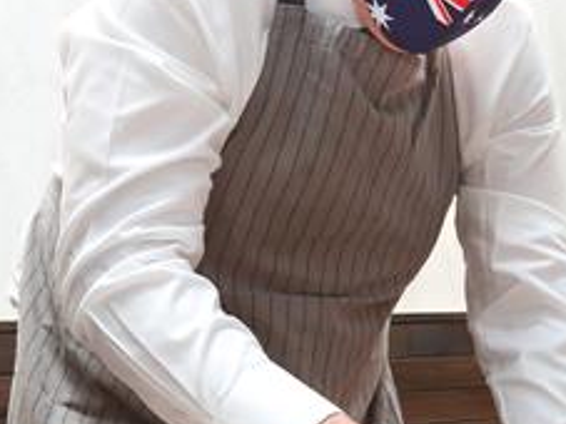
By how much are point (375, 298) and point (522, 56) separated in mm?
366

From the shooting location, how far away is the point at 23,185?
10.5ft

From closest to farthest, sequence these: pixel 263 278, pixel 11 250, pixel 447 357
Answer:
pixel 263 278
pixel 11 250
pixel 447 357

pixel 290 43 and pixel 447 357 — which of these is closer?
pixel 290 43

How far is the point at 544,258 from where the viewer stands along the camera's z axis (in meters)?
1.64

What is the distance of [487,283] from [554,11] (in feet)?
10.5

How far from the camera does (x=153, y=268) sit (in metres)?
1.27

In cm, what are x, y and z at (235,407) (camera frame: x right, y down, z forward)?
(-5, 19, 121)

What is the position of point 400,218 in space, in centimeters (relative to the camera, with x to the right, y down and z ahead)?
(14, 1, 155)

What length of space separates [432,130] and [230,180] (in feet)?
0.93

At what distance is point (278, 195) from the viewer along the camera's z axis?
4.77ft

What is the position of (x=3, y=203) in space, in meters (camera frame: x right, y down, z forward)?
(-0.71, -0.02, 3.16)

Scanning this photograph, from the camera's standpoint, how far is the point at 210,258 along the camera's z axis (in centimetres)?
147

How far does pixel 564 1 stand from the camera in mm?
4750

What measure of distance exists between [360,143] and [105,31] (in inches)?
12.7

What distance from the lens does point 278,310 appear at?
4.86 ft

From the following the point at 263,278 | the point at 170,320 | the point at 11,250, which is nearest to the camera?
the point at 170,320

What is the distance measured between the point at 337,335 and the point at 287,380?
302 millimetres

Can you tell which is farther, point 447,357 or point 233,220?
point 447,357

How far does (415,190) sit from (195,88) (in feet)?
1.12

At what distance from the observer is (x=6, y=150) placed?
318 cm

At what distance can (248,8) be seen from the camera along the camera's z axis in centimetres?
144
